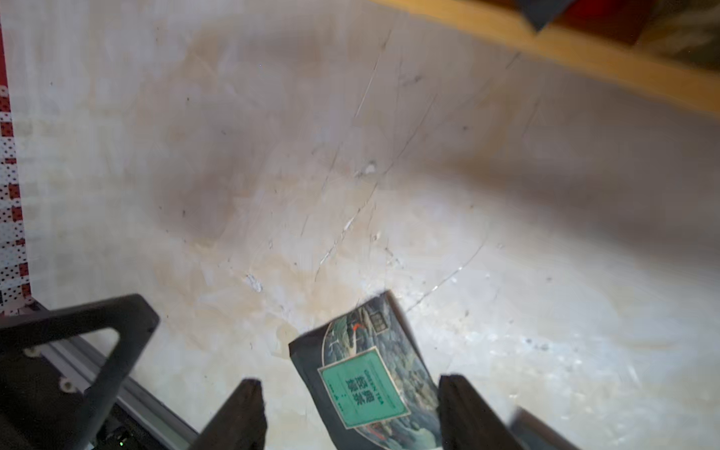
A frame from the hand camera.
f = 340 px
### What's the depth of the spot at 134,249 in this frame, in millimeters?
Approximately 304 millimeters.

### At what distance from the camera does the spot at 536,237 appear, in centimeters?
The depth is 15.1 centimeters.

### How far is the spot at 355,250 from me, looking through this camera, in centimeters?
The depth is 19.4 centimeters.

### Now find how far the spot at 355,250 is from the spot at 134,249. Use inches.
Somewhere around 9.2 inches.

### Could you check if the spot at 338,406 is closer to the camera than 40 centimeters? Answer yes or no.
Yes

